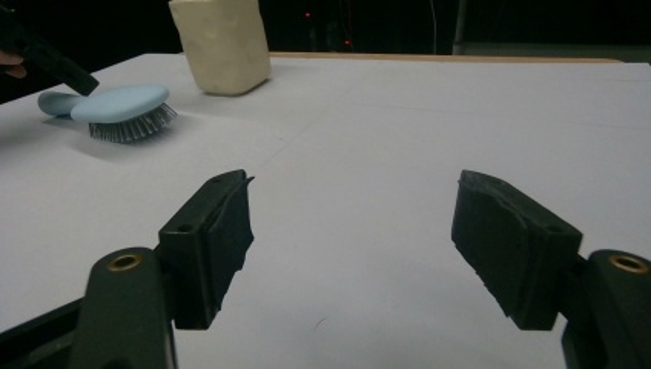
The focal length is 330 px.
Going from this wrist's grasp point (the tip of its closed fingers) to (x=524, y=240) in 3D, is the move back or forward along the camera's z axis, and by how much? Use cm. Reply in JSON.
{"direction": "back", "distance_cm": 4.1}

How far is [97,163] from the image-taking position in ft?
0.996

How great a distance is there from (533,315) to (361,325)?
0.285ft

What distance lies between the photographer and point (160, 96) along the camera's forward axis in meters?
0.308

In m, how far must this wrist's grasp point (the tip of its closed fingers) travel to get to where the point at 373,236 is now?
0.084

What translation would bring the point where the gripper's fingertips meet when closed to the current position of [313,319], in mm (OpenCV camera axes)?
(-14, 55, 40)

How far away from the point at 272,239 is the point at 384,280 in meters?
0.071

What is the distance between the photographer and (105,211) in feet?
0.788

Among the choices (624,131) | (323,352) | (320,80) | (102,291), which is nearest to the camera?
(102,291)

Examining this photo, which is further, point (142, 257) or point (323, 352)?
point (323, 352)

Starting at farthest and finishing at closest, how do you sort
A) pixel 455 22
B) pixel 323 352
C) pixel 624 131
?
pixel 455 22
pixel 624 131
pixel 323 352

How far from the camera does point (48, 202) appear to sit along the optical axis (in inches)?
10.21

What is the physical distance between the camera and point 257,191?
0.238 m

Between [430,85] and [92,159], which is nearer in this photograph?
[92,159]

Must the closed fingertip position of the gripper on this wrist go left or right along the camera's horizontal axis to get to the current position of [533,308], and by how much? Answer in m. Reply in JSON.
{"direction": "right", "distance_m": 0.037}

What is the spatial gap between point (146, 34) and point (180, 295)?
1.590 metres

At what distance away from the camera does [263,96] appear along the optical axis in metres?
0.397

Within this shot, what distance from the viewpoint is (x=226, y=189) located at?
86 millimetres

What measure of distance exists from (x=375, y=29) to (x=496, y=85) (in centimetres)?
157.9

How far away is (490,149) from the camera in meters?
0.247

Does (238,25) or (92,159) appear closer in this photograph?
(92,159)

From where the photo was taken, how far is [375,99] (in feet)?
1.144

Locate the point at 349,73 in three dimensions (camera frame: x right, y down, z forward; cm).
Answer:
(3.1, -14.3, 43.1)

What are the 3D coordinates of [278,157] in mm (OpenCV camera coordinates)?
(-38, -22, 274)

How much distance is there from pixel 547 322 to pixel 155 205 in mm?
238

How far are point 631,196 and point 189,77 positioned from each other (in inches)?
20.43

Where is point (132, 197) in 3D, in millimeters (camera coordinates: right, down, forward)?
(-145, 10, 251)
